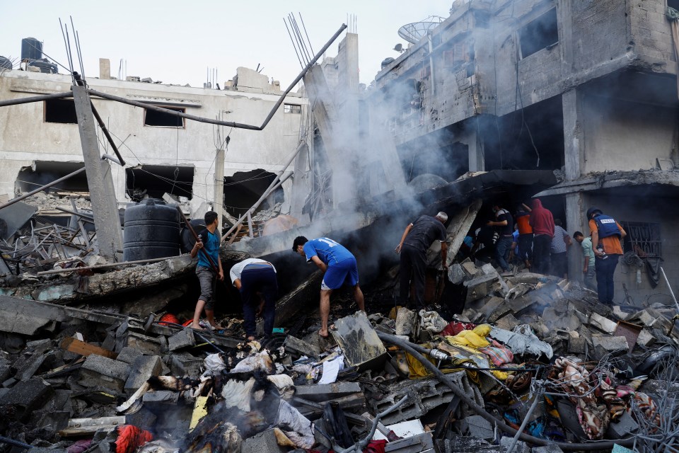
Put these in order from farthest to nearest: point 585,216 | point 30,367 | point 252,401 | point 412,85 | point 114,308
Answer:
point 412,85
point 585,216
point 114,308
point 30,367
point 252,401

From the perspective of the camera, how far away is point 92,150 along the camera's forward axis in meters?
7.08

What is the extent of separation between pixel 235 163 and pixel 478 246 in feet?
43.8

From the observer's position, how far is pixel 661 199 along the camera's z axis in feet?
36.0

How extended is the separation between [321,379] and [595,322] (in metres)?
4.05

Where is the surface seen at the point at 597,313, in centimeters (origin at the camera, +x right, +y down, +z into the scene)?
(382, 128, 670)

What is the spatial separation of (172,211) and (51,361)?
303cm

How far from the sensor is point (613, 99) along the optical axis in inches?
424

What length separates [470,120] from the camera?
42.4 ft

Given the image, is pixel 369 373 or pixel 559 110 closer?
pixel 369 373

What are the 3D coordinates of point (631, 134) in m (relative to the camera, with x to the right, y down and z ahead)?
(7.20, -2.27, 11.12)

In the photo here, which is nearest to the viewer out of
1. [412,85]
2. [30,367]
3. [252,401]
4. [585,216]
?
[252,401]

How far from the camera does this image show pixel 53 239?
1102 cm

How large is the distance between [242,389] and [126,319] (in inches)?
93.7

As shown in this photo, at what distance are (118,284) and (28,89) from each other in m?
16.3

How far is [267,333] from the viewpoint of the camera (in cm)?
559

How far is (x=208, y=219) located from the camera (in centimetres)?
612

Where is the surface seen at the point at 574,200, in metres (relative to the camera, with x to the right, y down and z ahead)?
(5.35, -0.59, 10.29)

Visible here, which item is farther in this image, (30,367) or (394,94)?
(394,94)

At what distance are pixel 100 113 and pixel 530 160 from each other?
16.6 meters

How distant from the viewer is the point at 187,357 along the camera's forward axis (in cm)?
504

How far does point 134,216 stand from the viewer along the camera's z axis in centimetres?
699

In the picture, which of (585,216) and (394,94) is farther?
(394,94)
